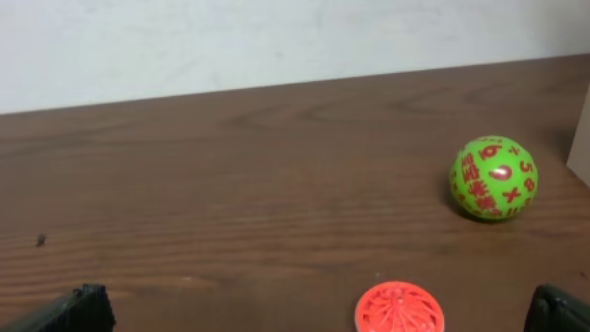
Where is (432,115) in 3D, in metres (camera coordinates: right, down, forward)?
(0.161, -0.059, 0.507)

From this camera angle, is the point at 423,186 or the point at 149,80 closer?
the point at 423,186

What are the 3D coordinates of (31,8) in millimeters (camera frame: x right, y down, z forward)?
(-312, -187, 522)

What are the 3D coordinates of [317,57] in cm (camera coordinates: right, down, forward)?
(3.1, -14.6, 58.3)

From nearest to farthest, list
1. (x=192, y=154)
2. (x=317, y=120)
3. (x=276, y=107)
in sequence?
(x=192, y=154)
(x=317, y=120)
(x=276, y=107)

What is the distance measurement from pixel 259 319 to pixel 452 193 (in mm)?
180

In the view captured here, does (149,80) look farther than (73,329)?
Yes

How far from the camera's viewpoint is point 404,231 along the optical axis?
1.156ft

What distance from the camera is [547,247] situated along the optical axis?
0.324 meters

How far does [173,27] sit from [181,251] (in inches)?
12.36

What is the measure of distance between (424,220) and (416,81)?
0.922 feet

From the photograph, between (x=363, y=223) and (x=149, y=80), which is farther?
(x=149, y=80)

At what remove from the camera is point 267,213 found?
385 millimetres

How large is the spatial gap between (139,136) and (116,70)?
0.117 metres

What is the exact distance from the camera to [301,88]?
1.956 ft

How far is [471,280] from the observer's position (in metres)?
0.305

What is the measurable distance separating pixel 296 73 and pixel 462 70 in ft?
0.767

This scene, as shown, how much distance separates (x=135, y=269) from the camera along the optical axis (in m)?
0.343

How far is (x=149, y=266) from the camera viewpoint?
0.344 m

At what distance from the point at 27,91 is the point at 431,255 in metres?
0.546

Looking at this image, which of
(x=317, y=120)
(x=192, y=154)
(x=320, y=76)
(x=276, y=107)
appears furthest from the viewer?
(x=320, y=76)

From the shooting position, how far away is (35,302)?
324 millimetres

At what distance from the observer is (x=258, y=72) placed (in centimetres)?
59.0
